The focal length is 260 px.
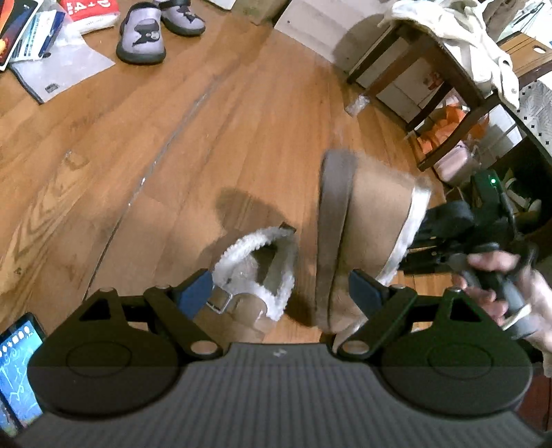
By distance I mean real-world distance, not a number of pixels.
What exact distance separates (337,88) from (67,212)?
101.1 centimetres

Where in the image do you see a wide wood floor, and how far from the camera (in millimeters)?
(145,165), 349 millimeters

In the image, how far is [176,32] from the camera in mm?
565

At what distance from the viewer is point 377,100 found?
117.3cm

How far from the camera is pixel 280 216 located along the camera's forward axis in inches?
17.42

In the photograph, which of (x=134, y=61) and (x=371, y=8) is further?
(x=371, y=8)

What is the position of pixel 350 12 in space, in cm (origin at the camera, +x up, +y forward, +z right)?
(95.2, 87.6, 33.3)

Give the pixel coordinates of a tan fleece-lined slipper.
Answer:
(365, 220)

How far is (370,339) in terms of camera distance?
0.063 meters

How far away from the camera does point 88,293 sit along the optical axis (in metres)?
0.229

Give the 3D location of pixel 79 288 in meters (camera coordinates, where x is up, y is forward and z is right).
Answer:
(-0.083, 0.225, -0.233)

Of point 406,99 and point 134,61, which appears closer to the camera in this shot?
point 134,61

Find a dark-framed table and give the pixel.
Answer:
(445, 65)

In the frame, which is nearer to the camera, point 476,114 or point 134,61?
point 134,61

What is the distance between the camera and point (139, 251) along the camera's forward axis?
0.290 metres

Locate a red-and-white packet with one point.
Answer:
(89,11)

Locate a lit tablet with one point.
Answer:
(17, 365)

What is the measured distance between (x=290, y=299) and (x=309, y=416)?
1.124ft

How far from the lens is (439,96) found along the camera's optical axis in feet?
3.203

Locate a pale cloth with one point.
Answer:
(449,20)

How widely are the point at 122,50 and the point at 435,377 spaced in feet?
2.195

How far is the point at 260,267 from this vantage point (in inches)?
13.89

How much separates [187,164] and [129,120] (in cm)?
14.1
